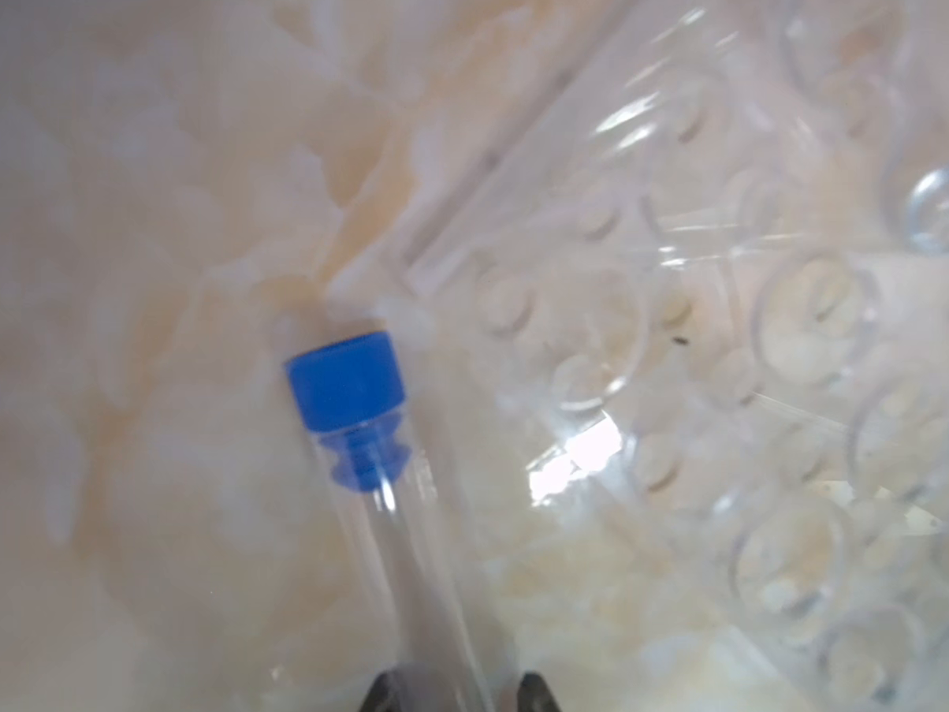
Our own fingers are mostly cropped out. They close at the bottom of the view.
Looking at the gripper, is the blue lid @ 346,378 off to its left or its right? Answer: The answer is left.
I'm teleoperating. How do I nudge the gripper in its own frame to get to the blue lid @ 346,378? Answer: Move 16 mm to the left, 54 mm up and 13 mm forward.
